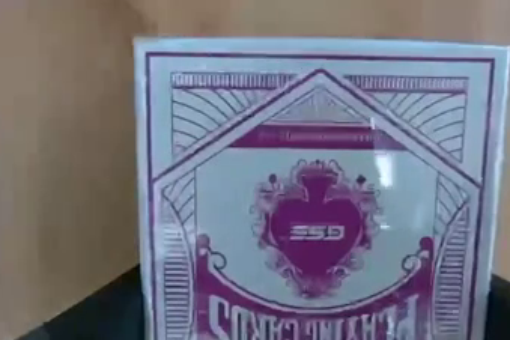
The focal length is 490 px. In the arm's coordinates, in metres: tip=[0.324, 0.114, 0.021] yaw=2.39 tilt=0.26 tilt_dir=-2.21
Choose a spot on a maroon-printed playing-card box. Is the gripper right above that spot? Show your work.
Maroon-printed playing-card box: pixel (318, 244)
Going straight down, the gripper lands at: (325, 292)
Gap right in the image ~ -0.002 m
Gap up in the image ~ 0.014 m
Image right, in the arm's axes = (cos(yaw), sin(yaw)) = (cos(2.39), sin(2.39)) = (-0.731, 0.683)
Image up, in the arm's axes = (-sin(yaw), cos(yaw)) = (-0.683, -0.731)
Move = gap right * image right + gap up * image up = -0.002 * (-0.731, 0.683) + 0.014 * (-0.683, -0.731) = (-0.008, -0.012) m
Goal = tip + move = (0.324, 0.114) + (-0.008, -0.012) = (0.316, 0.102) m
Length of the move = sqrt((-0.008)**2 + (-0.012)**2) = 0.014 m
Lined up (within 0.02 m)? 0.014 < 0.02, so yes
